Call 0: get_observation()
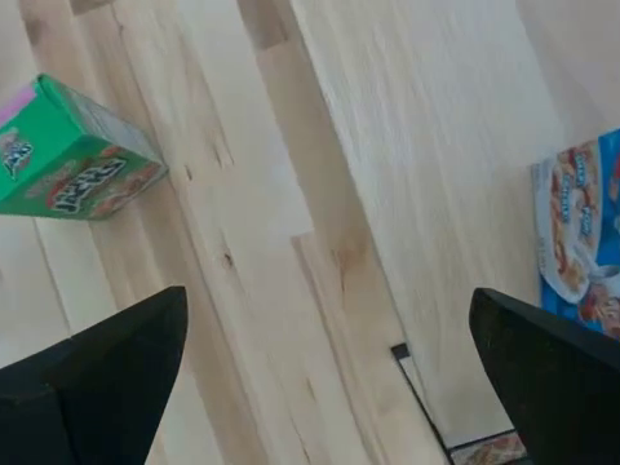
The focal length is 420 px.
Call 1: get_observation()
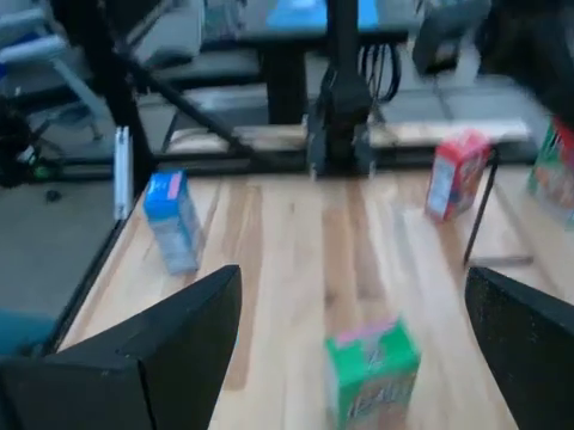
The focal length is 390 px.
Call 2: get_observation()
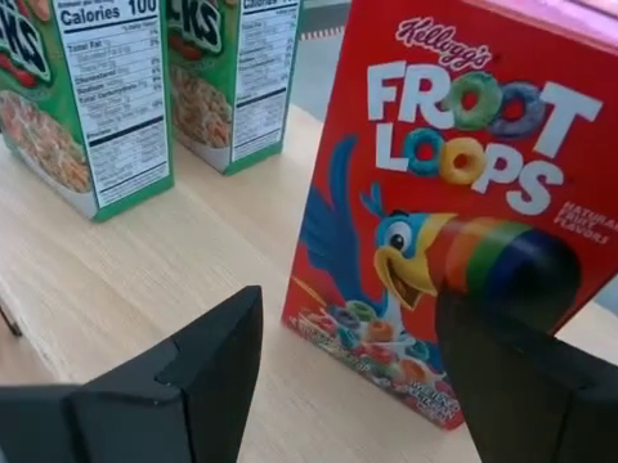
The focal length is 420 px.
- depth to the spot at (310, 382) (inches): 5.7
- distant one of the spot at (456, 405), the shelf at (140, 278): shelf at (140, 278)
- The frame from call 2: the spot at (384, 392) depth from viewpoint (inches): 5.7
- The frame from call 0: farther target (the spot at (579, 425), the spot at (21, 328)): spot at (21, 328)
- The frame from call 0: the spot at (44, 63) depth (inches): 13.5
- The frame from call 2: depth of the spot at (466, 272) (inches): 4.1
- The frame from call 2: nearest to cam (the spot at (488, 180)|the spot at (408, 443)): spot at (488, 180)
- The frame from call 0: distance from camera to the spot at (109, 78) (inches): 13.4
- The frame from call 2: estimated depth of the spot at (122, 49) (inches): 5.6
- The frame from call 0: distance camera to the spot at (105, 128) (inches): 9.7
